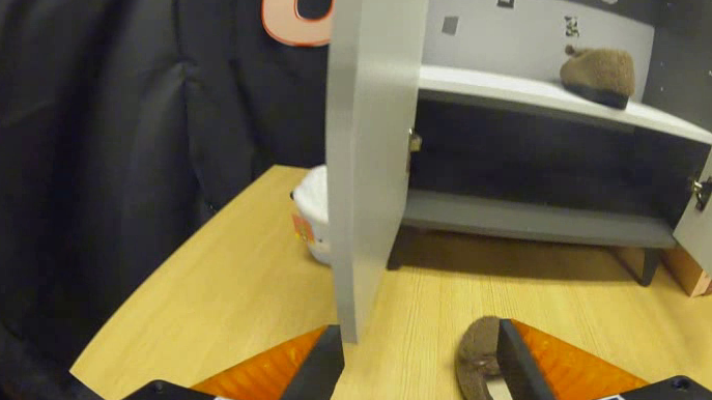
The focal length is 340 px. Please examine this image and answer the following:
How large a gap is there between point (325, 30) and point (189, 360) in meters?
0.791

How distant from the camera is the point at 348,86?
0.173 metres

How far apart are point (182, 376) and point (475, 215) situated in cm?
50.0

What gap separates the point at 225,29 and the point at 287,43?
219 millimetres

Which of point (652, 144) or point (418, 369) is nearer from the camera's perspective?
point (418, 369)

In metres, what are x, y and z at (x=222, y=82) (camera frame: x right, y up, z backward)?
(-0.398, 0.368, -0.844)

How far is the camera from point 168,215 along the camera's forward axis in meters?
0.869

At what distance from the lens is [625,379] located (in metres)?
0.067

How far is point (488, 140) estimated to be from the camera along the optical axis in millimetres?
664

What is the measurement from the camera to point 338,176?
205 mm

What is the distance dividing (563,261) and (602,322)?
175 millimetres

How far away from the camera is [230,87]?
2.832 ft

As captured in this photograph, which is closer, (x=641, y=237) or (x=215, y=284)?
(x=641, y=237)

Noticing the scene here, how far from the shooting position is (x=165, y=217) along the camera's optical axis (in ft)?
2.830

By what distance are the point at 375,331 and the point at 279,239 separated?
0.926ft

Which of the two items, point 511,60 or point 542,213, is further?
point 511,60

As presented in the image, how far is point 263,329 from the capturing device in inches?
17.07

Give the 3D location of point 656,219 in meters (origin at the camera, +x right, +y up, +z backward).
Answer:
(0.535, -0.050, -0.416)

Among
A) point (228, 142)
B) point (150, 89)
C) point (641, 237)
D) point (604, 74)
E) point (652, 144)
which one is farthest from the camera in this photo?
point (228, 142)

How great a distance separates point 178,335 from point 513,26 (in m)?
0.873

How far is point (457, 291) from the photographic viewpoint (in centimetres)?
49.6

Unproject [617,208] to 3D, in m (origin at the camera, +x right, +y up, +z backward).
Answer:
(0.456, -0.025, -0.452)

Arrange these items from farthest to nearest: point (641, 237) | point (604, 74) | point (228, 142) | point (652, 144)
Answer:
point (228, 142), point (652, 144), point (641, 237), point (604, 74)
